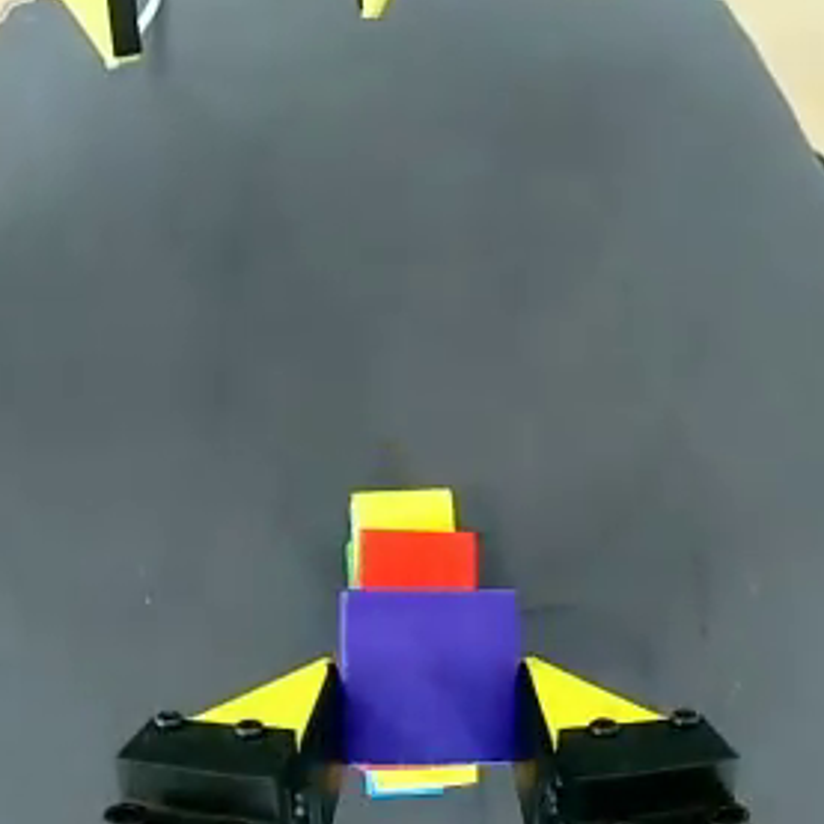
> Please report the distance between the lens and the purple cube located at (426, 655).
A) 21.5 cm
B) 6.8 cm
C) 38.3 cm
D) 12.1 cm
D) 12.1 cm
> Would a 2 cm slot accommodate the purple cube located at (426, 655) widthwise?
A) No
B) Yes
A) No
